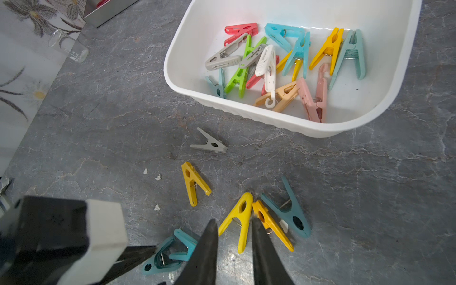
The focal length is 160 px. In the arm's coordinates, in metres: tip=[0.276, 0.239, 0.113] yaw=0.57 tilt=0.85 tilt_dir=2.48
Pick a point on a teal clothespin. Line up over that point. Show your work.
Teal clothespin: at (293, 216)
Going straight down, the gripper lands at: (261, 215)
Error right in the picture ≈ 0.032 m
Error up in the picture ≈ 0.000 m
Picture right, in the arm's axes = (cos(yaw), sin(yaw)) = (cos(0.57), sin(0.57)) = (0.842, 0.540)
Picture up, in the arm's axes = (-sin(yaw), cos(yaw)) = (-0.540, 0.842)
Move = error right × picture right + error up × picture up = 0.032 × (0.842, 0.540) + 0.000 × (-0.540, 0.842) = (0.027, 0.017) m
New position = tip + move = (0.276, 0.239) + (0.027, 0.017) = (0.303, 0.256) m
Length of the move = √(0.027² + 0.017²) = 0.032 m
Lined up to begin with (within 0.02 m)? 0.032 ≥ 0.02, so no
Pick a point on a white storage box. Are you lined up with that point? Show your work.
White storage box: at (385, 20)
Going straight down, the gripper lands at: (261, 215)
Error right in the picture ≈ 0.139 m
Error up in the picture ≈ 0.176 m
Picture right, in the arm's axes = (cos(yaw), sin(yaw)) = (cos(0.57), sin(0.57)) = (0.842, 0.540)
Picture up, in the arm's axes = (-sin(yaw), cos(yaw)) = (-0.540, 0.842)
Move = error right × picture right + error up × picture up = 0.139 × (0.842, 0.540) + 0.176 × (-0.540, 0.842) = (0.022, 0.223) m
New position = tip + move = (0.276, 0.239) + (0.022, 0.223) = (0.298, 0.462) m
Length of the move = √(0.022² + 0.223²) = 0.224 m
Lined up (within 0.02 m)? 0.224 ≥ 0.02, so no
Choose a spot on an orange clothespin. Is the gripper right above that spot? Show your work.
Orange clothespin: at (330, 49)
Going straight down, the gripper lands at: (261, 215)
Error right in the picture ≈ 0.093 m
Error up in the picture ≈ 0.178 m
Picture right, in the arm's axes = (cos(yaw), sin(yaw)) = (cos(0.57), sin(0.57)) = (0.842, 0.540)
Picture up, in the arm's axes = (-sin(yaw), cos(yaw)) = (-0.540, 0.842)
Move = error right × picture right + error up × picture up = 0.093 × (0.842, 0.540) + 0.178 × (-0.540, 0.842) = (-0.018, 0.200) m
New position = tip + move = (0.276, 0.239) + (-0.018, 0.200) = (0.258, 0.439) m
Length of the move = √((-0.018)² + 0.200²) = 0.201 m
Lined up (within 0.02 m)? 0.201 ≥ 0.02, so no
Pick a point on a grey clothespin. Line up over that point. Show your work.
Grey clothespin: at (214, 145)
Going straight down, the gripper lands at: (261, 215)
Error right in the picture ≈ -0.063 m
Error up in the picture ≈ 0.080 m
Picture right, in the arm's axes = (cos(yaw), sin(yaw)) = (cos(0.57), sin(0.57)) = (0.842, 0.540)
Picture up, in the arm's axes = (-sin(yaw), cos(yaw)) = (-0.540, 0.842)
Move = error right × picture right + error up × picture up = -0.063 × (0.842, 0.540) + 0.080 × (-0.540, 0.842) = (-0.096, 0.033) m
New position = tip + move = (0.276, 0.239) + (-0.096, 0.033) = (0.180, 0.272) m
Length of the move = √((-0.096)² + 0.033²) = 0.102 m
Lined up to begin with (within 0.02 m)? 0.102 ≥ 0.02, so no
